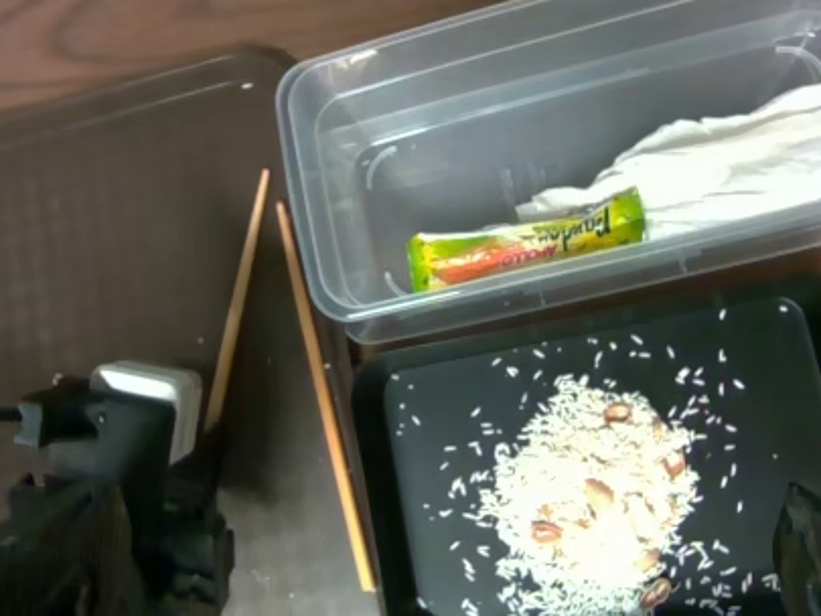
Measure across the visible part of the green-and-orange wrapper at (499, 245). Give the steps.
Physical size ≈ 13.2 cm
Edge pixels: (410, 265), (644, 215)
Size in pixels = √((644 - 410)² + (265 - 215)²) = 239 px
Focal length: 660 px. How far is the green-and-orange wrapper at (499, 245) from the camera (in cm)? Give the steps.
Distance from the camera = focal length · physical size / size in pixels = 660 · 13.2 / 239 = 36.5 cm
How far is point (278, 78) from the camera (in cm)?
43.0
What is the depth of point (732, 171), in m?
0.363
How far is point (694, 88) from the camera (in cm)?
39.2
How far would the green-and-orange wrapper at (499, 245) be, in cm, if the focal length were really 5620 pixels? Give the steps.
Distance from the camera = focal length · physical size / size in pixels = 5620 · 13.2 / 239 = 310.4 cm
